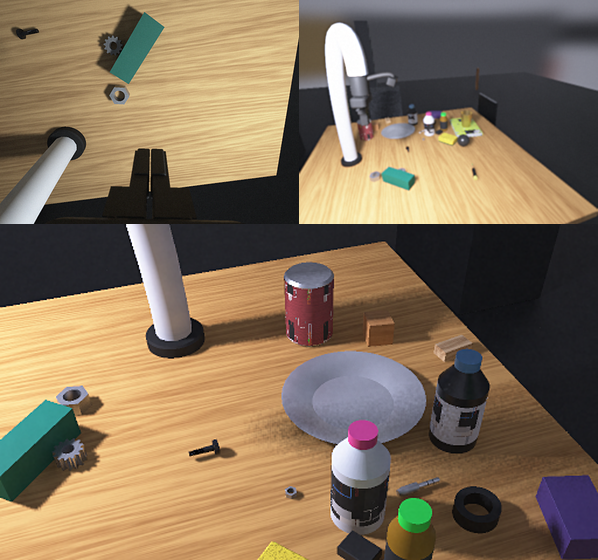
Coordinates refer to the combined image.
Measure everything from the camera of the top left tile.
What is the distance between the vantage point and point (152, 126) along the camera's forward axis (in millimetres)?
449

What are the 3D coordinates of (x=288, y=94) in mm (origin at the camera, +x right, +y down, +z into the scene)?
(331, -42, 426)

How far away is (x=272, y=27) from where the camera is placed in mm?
369

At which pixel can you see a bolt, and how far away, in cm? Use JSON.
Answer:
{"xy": [25, 33], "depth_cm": 35.0}

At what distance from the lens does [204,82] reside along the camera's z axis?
16.13 inches

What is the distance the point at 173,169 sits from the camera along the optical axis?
50.1 cm

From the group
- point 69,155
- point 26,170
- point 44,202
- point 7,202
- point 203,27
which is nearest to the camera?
point 7,202

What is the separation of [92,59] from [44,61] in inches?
4.11

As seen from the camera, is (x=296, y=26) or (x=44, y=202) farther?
(x=296, y=26)

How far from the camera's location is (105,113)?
1.417 ft

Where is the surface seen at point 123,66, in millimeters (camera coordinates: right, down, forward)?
(-51, -89, 348)

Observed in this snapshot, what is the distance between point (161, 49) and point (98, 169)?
0.357 m

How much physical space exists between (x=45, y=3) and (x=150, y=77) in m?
0.247

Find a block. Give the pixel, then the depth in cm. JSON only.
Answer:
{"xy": [137, 48], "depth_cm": 33.6}

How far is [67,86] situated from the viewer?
40.5 cm

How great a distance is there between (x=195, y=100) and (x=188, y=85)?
41 millimetres

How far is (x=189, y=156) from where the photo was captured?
1.596 ft

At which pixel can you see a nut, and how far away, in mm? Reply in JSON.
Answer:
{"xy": [117, 99], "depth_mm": 406}

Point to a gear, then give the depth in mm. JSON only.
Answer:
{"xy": [109, 46], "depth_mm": 359}

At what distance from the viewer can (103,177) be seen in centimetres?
50.5

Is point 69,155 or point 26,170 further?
point 26,170
